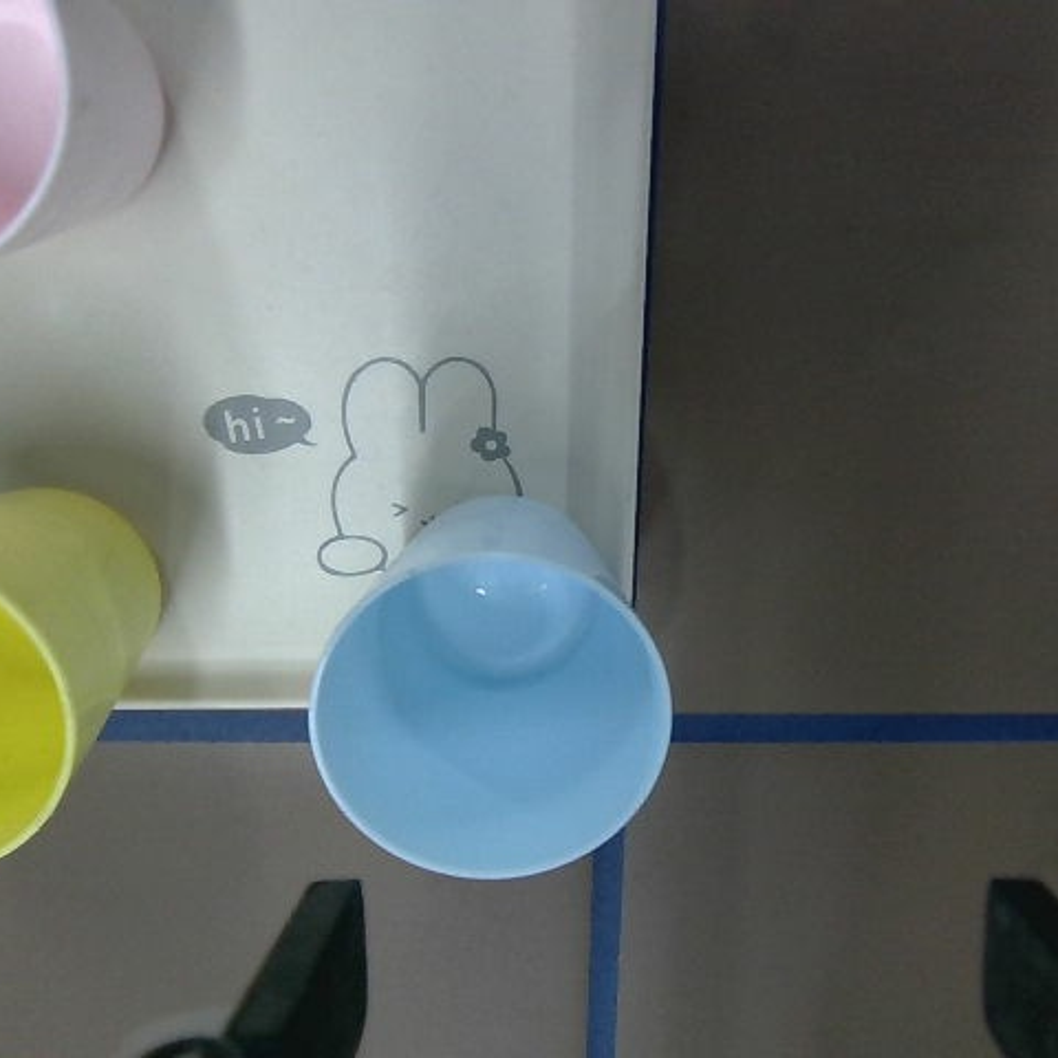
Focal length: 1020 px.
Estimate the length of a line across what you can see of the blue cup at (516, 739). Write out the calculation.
Actual span ≈ 7.7 cm
Endpoints: (384, 575), (601, 845)
Span in the image = √((601 - 384)² + (845 - 575)²) = 346 px
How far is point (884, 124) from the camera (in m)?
0.268
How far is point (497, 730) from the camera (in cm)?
27.3
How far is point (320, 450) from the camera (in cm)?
28.1
